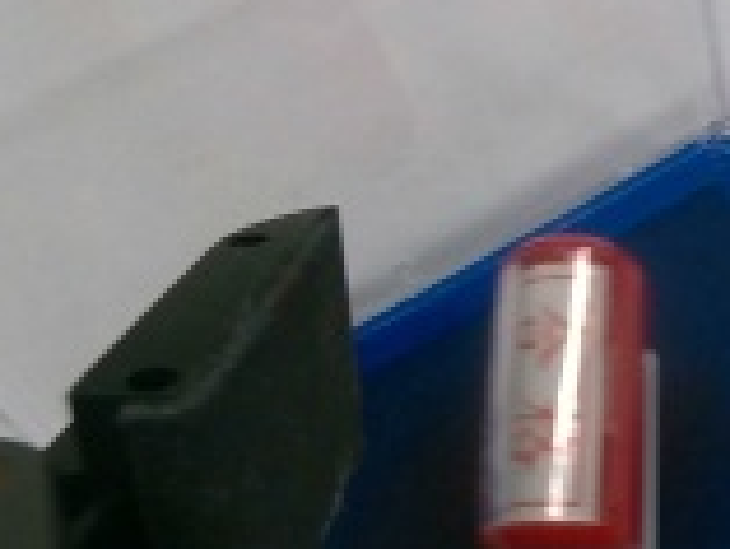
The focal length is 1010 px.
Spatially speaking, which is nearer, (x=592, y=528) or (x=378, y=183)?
(x=592, y=528)

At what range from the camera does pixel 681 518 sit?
6.11 inches

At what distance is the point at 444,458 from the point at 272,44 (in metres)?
0.11

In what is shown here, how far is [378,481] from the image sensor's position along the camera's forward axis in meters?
0.17

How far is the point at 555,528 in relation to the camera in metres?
0.13

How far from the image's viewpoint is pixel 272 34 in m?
0.24

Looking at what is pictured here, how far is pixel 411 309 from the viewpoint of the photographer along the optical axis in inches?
7.14

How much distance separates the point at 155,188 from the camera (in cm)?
22.7

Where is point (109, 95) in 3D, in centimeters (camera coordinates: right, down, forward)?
(-4.6, -3.3, 21.2)

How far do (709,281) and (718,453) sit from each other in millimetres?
33

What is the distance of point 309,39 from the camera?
239 millimetres

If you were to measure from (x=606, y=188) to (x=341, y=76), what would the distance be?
72 mm

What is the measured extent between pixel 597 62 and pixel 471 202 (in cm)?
4.3

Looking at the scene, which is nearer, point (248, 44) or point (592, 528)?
point (592, 528)

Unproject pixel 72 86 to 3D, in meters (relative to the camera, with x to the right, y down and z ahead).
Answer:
(-0.050, -0.033, 0.201)

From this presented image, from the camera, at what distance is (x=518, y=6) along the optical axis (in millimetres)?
232

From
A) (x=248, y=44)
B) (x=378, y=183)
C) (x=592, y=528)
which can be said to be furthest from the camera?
(x=248, y=44)

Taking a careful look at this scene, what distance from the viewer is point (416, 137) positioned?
22.1 cm

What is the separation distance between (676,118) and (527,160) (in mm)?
33

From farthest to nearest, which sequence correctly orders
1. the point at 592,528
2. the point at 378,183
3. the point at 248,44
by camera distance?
the point at 248,44 > the point at 378,183 > the point at 592,528

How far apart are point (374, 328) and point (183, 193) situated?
0.06 metres

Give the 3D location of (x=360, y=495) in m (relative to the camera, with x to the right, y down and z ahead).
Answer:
(0.000, 0.037, 0.172)
